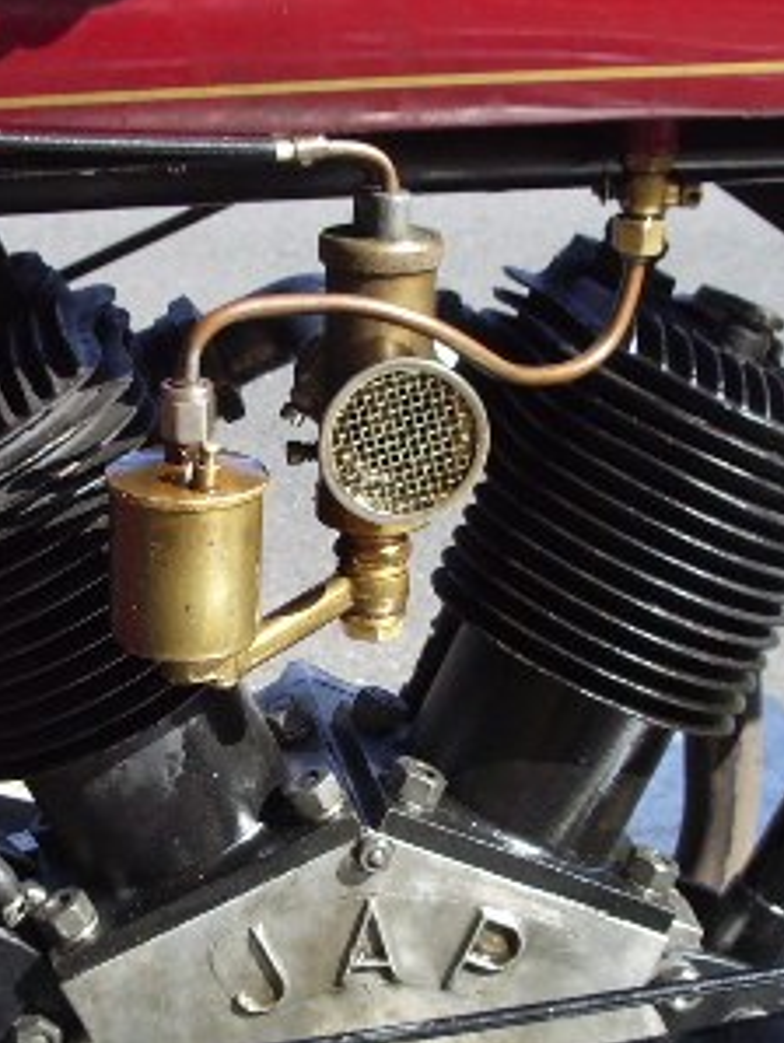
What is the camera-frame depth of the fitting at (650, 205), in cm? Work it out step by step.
Opposite edges: (668, 168), (622, 259)
True size parallel to the image plane ≈ 3.2 cm
Size in the image = √((668 - 622)² + (259 - 168)²) = 102 px
Focal length ≈ 2260 px
Depth = focal length × true size / size in the image = 2260 × 3.2 / 102 = 70.9 cm
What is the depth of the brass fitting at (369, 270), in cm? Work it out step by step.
Opposite edges: (403, 196), (316, 423)
True size parallel to the image plane ≈ 7.7 cm
Size in the image = √((403 - 316)² + (423 - 196)²) = 243 px
Depth = focal length × true size / size in the image = 2260 × 7.7 / 243 = 71.6 cm
